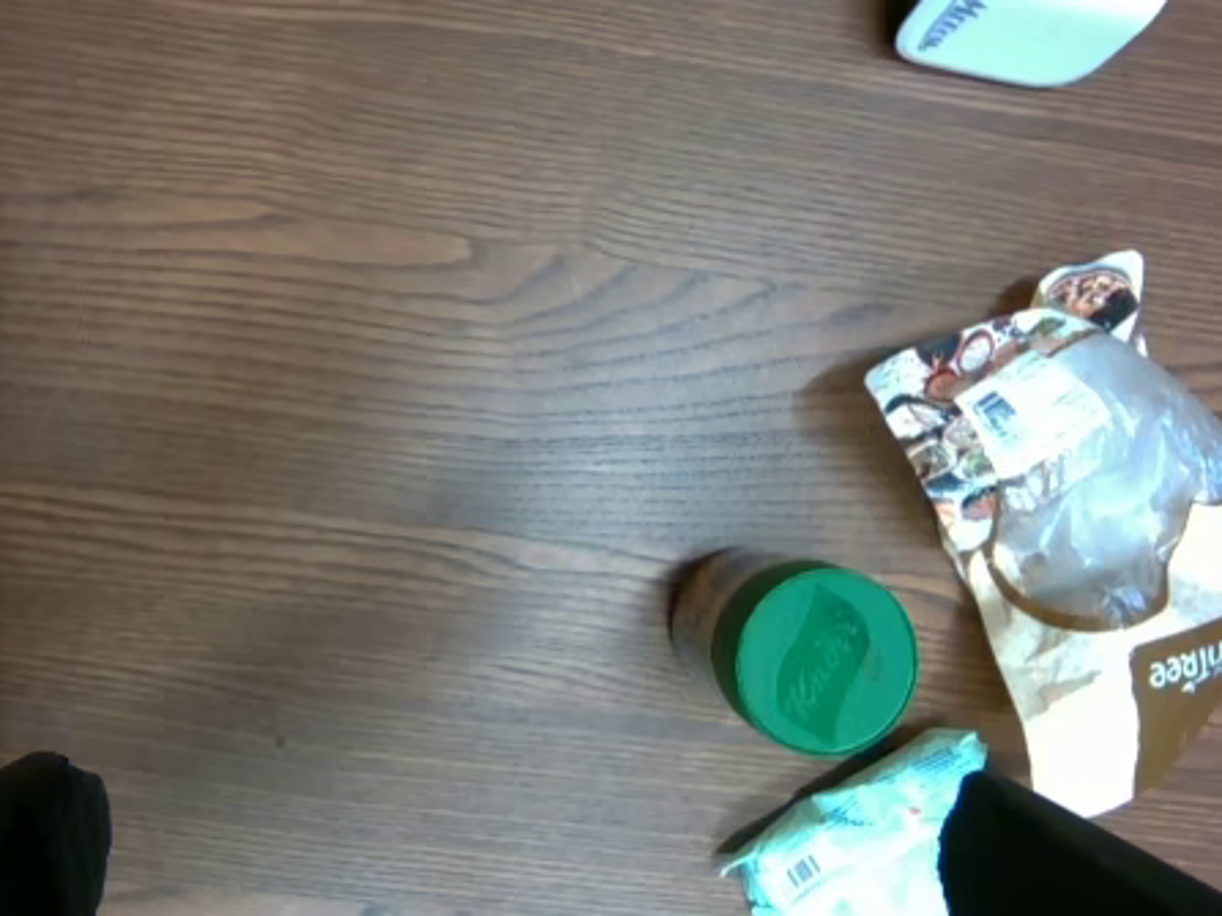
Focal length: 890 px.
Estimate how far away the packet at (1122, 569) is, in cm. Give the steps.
True size ≈ 18.5 cm
Opposite edges: (1017, 316), (1193, 738)
Apparent size = √((1193 − 1017)² + (738 − 316)²) = 457 px
Depth = focal length × true size ÷ apparent size = 890 × 18.5 ÷ 457 = 36.0 cm
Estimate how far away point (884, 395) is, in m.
0.345
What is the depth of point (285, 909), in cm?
37.2
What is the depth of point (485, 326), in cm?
37.3
